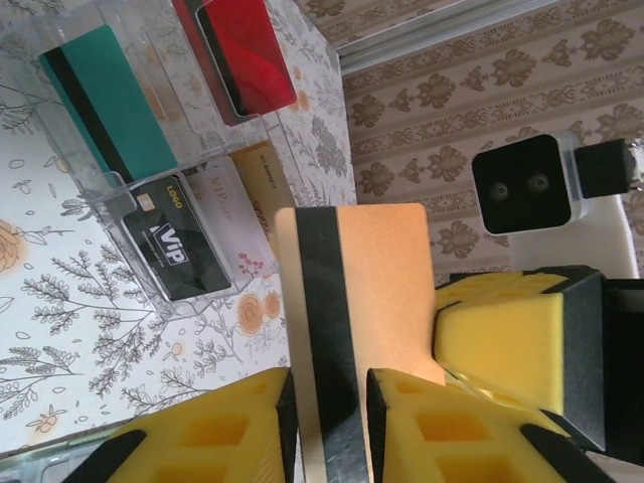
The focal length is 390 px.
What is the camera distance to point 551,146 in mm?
162

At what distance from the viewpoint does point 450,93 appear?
0.714 m

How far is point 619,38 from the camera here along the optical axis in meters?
0.597

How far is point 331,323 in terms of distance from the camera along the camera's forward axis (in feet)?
0.303

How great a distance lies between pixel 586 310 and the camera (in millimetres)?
123

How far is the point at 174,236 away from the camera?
26.4 cm

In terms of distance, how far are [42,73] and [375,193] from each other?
600 mm

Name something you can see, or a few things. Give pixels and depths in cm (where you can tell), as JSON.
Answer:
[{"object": "teal card", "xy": [106, 101], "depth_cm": 23.5}, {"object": "clear tray", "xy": [96, 191]}]

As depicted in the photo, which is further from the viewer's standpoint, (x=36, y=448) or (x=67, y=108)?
(x=67, y=108)

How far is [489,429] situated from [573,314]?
7.0 cm

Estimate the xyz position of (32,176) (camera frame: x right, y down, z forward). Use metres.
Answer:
(-0.167, -0.037, 0.221)

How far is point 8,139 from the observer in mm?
213

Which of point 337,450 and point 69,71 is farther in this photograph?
point 69,71

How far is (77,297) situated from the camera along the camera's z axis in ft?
0.769

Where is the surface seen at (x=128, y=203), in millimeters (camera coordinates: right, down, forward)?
(-129, -25, 255)

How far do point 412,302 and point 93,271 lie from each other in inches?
8.57

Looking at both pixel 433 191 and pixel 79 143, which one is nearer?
pixel 79 143

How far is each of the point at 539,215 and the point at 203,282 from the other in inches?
8.43
